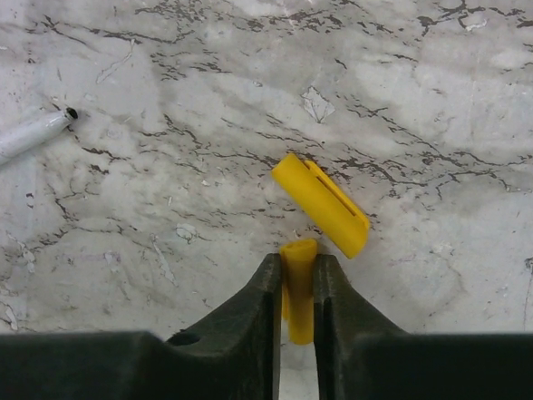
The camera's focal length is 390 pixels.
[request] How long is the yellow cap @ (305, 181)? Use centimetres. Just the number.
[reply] 4.1
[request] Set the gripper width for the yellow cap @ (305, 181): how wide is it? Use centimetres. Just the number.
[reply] 1.4
